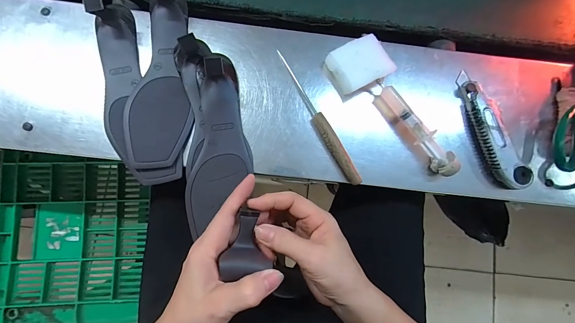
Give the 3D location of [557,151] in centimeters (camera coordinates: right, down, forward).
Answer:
(32.6, -1.2, 34.0)

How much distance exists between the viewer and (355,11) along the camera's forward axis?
1.341 ft

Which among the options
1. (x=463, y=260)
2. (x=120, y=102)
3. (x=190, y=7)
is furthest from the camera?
(x=463, y=260)

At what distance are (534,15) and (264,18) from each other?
0.421 metres

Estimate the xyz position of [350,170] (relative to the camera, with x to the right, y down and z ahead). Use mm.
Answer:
(78, 11, 347)

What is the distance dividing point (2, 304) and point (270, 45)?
0.663m

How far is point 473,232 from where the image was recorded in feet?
2.388

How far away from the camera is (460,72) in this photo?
388 mm

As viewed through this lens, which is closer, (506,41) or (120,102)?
(120,102)

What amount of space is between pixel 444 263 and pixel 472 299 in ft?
0.575

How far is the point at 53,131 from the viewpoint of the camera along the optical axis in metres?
0.343

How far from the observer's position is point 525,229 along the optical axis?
1.224 meters

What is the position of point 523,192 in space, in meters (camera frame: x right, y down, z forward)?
(0.312, 0.041, 0.373)

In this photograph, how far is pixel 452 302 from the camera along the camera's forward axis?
1.172 metres

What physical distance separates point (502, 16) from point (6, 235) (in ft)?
3.066

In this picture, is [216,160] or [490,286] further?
[490,286]

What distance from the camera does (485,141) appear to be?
364mm

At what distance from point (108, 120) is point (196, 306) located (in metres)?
0.249

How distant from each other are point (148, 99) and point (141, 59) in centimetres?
5.9

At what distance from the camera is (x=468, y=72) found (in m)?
0.387

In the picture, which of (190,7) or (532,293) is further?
(532,293)

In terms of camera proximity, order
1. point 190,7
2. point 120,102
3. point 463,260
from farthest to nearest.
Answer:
point 463,260
point 190,7
point 120,102

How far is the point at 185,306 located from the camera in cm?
23.8
